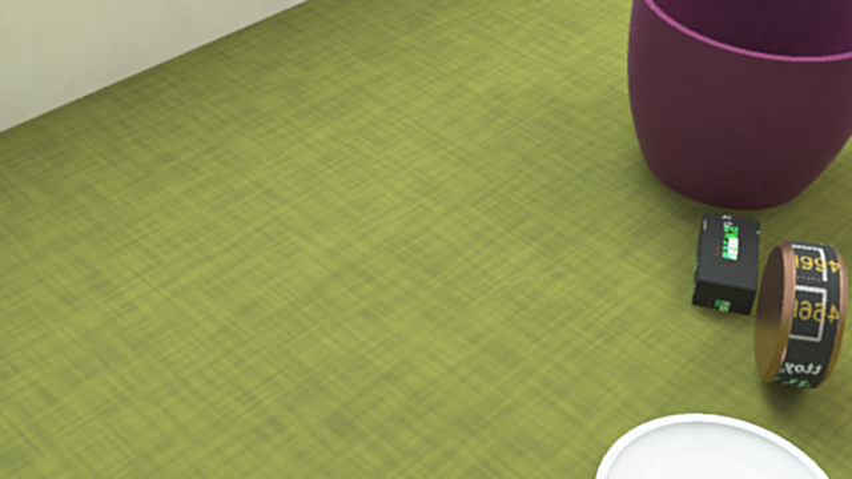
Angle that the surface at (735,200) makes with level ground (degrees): 66
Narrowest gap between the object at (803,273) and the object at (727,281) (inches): 0.2
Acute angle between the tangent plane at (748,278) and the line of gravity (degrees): 90
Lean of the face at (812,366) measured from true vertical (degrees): 1
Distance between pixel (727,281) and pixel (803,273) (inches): 3.4
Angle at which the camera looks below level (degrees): 40
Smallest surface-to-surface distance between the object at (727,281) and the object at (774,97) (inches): 1.0
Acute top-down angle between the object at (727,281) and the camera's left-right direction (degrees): 77
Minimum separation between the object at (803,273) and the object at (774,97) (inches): 3.5
